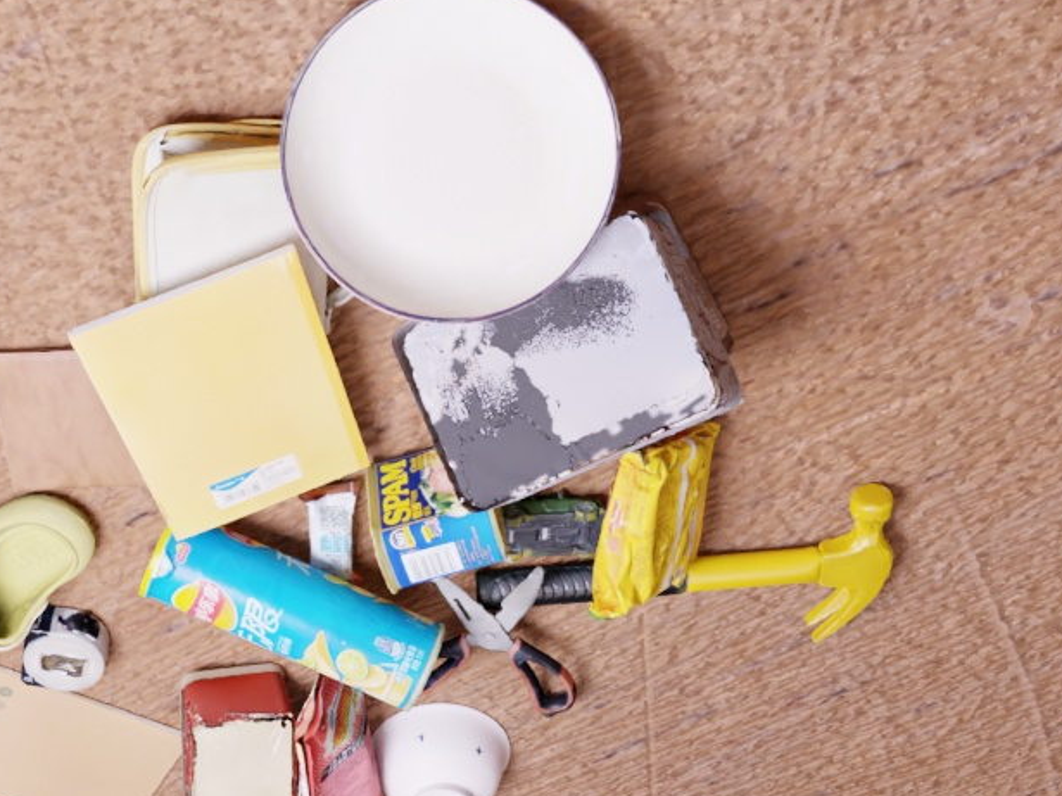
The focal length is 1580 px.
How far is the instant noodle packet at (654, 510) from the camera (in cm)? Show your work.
Endpoints: (717, 423), (594, 616)
Real span: about 15.5 cm
Span in pixels = sqrt((717 - 594)^2 + (616 - 423)^2) = 229 px
Distance from the camera = focal length * real span / span in pixels = 1580 * 15.5 / 229 = 106.9 cm
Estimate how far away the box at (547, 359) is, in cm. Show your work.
Endpoints: (431, 439), (713, 297)
Real span: about 20.1 cm
Span in pixels = sqrt((713 - 431)^2 + (439 - 297)^2) = 316 px
Distance from the camera = focal length * real span / span in pixels = 1580 * 20.1 / 316 = 100.5 cm
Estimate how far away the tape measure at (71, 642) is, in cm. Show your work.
Endpoints: (23, 647), (110, 647)
Real span: about 6.7 cm
Span in pixels = 110 - 23 = 87 px
Distance from the camera = focal length * real span / span in pixels = 1580 * 6.7 / 87 = 121.7 cm
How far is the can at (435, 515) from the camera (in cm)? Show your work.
Endpoints: (414, 452), (449, 575)
Real span: about 8.7 cm
Span in pixels = sqrt((449 - 414)^2 + (575 - 452)^2) = 128 px
Distance from the camera = focal length * real span / span in pixels = 1580 * 8.7 / 128 = 107.4 cm
